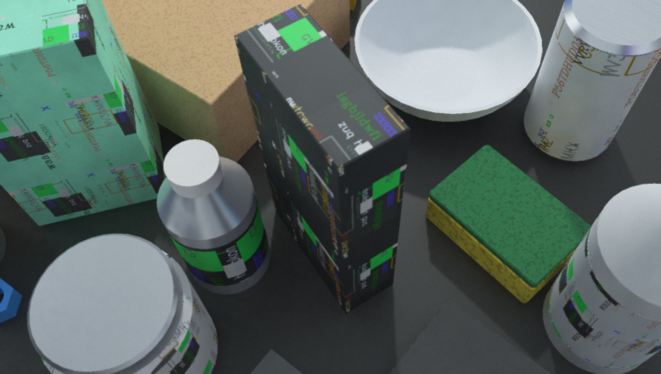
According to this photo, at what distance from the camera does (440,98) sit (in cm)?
51.2

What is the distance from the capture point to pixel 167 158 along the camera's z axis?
1.157 feet

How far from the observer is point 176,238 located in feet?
1.234

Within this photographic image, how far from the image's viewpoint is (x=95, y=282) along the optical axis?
1.117 ft

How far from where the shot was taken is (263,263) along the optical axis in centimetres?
43.6

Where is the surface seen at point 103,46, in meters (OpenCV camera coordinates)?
(-0.130, -0.081, 0.372)

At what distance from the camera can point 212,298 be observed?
0.438 metres

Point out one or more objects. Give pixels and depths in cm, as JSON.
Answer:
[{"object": "sponge", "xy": [506, 222], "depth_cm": 42.2}, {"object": "box", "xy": [326, 153], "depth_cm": 27.9}]

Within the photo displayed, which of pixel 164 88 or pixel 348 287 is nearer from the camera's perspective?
pixel 348 287

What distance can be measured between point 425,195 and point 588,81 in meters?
0.135

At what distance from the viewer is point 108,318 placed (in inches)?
13.00

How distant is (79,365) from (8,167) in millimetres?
157

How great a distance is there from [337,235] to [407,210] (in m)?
0.141

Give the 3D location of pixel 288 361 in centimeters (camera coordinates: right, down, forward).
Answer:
(-2.7, 11.2, 41.4)

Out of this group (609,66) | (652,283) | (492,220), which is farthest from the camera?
(492,220)

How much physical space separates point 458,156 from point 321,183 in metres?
0.205

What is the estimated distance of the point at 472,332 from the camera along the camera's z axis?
0.397m

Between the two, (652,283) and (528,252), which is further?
(528,252)
